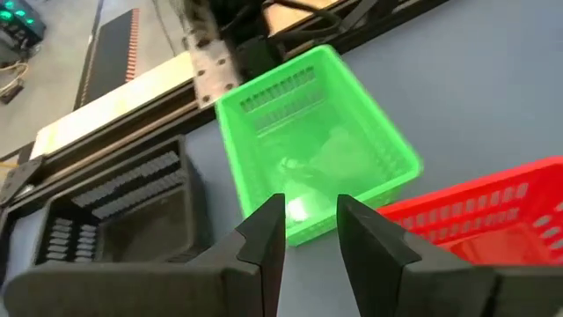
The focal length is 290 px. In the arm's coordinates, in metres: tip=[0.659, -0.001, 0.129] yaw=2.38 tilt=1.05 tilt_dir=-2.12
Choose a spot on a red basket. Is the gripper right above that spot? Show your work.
Red basket: pixel (491, 218)
Where the gripper would land: (358, 287)
Gap right in the picture ≈ 0.091 m
Gap up in the picture ≈ 0.028 m
Picture right, in the arm's axes = (cos(yaw), sin(yaw)) = (cos(2.38), sin(2.38)) = (-0.724, 0.690)
Picture up, in the arm's axes = (-sin(yaw), cos(yaw)) = (-0.690, -0.724)
Move = gap right * picture right + gap up * picture up = 0.091 * (-0.724, 0.690) + 0.028 * (-0.690, -0.724) = (-0.085, 0.043) m
Goal = tip + move = (0.659, -0.001) + (-0.085, 0.043) = (0.574, 0.042) m
Distance to move = sqrt((-0.085)^2 + 0.043^2) = 0.095 m
Lined up (within 0.02 m)? 0.095 >= 0.02, so no
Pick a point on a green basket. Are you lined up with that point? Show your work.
Green basket: pixel (315, 144)
Where the gripper would land: (358, 287)
Gap right in the picture ≈ -0.020 m
Gap up in the picture ≈ 0.126 m
Picture right, in the arm's axes = (cos(yaw), sin(yaw)) = (cos(2.38), sin(2.38)) = (-0.724, 0.690)
Picture up, in the arm's axes = (-sin(yaw), cos(yaw)) = (-0.690, -0.724)
Move = gap right * picture right + gap up * picture up = -0.020 * (-0.724, 0.690) + 0.126 * (-0.690, -0.724) = (-0.072, -0.105) m
Goal = tip + move = (0.659, -0.001) + (-0.072, -0.105) = (0.587, -0.106) m
Distance to move = sqrt((-0.072)^2 + (-0.105)^2) = 0.127 m
Lined up (within 0.02 m)? 0.127 >= 0.02, so no
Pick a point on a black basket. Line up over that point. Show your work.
Black basket: pixel (127, 217)
Where the gripper would land: (358, 287)
Gap right in the picture ≈ -0.226 m
Gap up in the picture ≈ 0.085 m
Picture right, in the arm's axes = (cos(yaw), sin(yaw)) = (cos(2.38), sin(2.38)) = (-0.724, 0.690)
Picture up, in the arm's axes = (-sin(yaw), cos(yaw)) = (-0.690, -0.724)
Move = gap right * picture right + gap up * picture up = -0.226 * (-0.724, 0.690) + 0.085 * (-0.690, -0.724) = (0.105, -0.217) m
Goal = tip + move = (0.659, -0.001) + (0.105, -0.217) = (0.764, -0.218) m
Distance to move = sqrt(0.105^2 + (-0.217)^2) = 0.241 m
Lined up already (within 0.02 m)? 0.241 >= 0.02, so no
